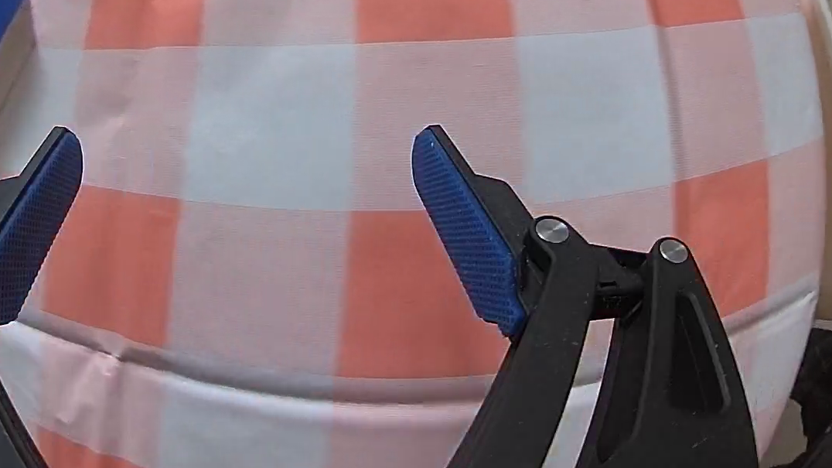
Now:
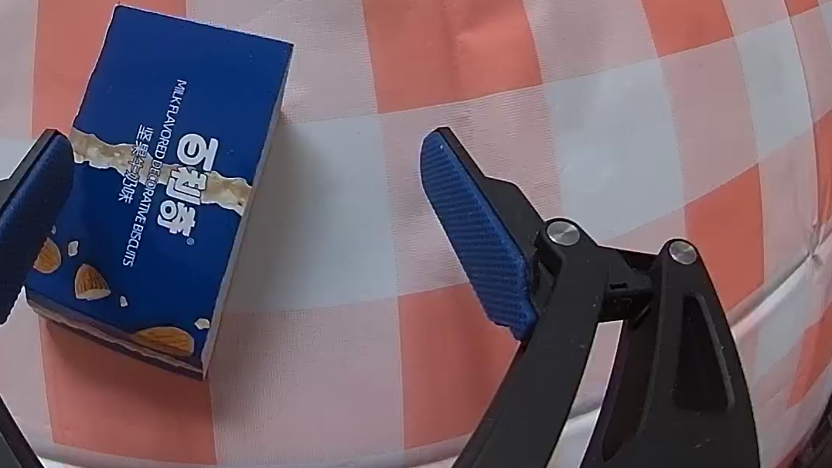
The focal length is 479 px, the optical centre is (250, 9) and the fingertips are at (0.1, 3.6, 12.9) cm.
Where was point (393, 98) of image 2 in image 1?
[94, 40]
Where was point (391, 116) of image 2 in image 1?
[90, 52]
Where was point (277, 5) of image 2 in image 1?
out of view
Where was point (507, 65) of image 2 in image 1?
[176, 27]
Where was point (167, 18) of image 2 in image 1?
out of view
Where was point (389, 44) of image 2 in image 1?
[104, 2]
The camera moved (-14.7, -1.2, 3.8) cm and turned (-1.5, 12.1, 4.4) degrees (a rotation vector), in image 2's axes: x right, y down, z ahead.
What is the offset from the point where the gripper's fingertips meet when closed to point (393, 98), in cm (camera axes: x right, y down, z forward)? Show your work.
In image 1: (94, 40)
Lens distortion: small
Corrected for the turn = (94, 40) rotated by (1.5, -12.1, -4.4) degrees = (-25, 47)
Shift in x = -25 - 393 = -418 px
Pixels from centre = -25 - 250 = -275 px
Depth = (focal length * move right - pixels from centre * move ahead) / shift = (479 * (-14.7) - (-275) * 3.8) / (-418) = (-7041.3 - (-1045)) / (-418) = -5996.3 / (-418) = 14.3 cm
Right of the camera: about 4.5 cm
Down from the camera: about 2.8 cm
From the fingertips = (right, down, depth) - fingertips = (4.5, 2.8, 14.3) - (0.1, 3.6, 12.9) = (4.4, -0.8, 1.4) cm
Between the fingers? no
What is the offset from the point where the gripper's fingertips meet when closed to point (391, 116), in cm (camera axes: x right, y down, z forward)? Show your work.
In image 1: (90, 52)
Lens distortion: small
Corrected for the turn = (90, 52) rotated by (1.5, -12.1, -4.4) degrees = (-28, 61)
Shift in x = -28 - 391 = -419 px
Pixels from centre = -28 - 250 = -278 px
Depth = (focal length * move right - pixels from centre * move ahead) / shift = (479 * (-14.7) - (-278) * 3.8) / (-419) = (-7041.3 - (-1056.4)) / (-419) = -5984.9 / (-419) = 14.3 cm
Right of the camera: about 4.4 cm
Down from the camera: about 3.4 cm
From the fingertips = (right, down, depth) - fingertips = (4.4, 3.4, 14.3) - (0.1, 3.6, 12.9) = (4.3, -0.2, 1.4) cm
Between the fingers? maybe
